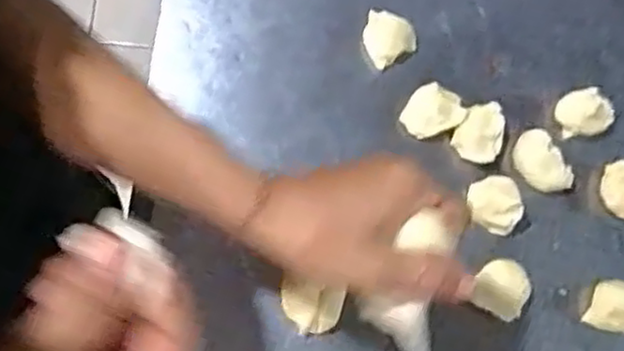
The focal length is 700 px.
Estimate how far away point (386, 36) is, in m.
0.573
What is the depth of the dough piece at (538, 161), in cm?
57.1
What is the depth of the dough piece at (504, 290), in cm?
55.9
